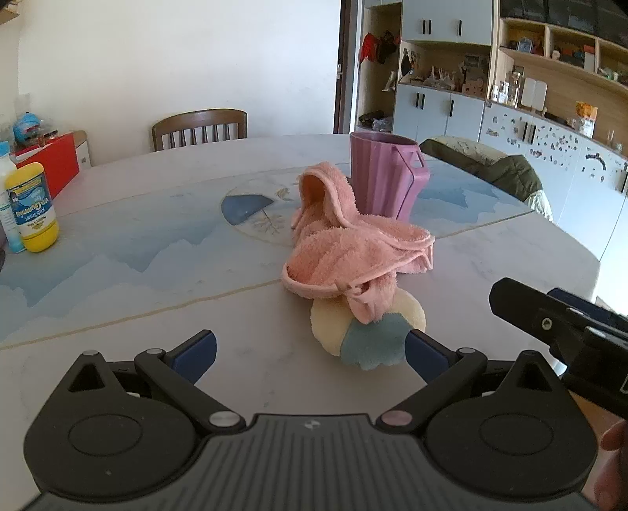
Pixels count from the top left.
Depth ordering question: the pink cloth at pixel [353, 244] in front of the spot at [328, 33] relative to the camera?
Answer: yes
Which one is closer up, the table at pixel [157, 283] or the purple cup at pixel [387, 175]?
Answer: The table is nearer the lens.
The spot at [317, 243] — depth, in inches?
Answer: Estimated at 8.4 inches.
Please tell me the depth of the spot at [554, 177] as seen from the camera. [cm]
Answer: Around 138.1 centimeters.
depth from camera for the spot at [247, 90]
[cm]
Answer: It's about 121.5 centimeters away.
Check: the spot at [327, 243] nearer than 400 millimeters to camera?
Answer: yes
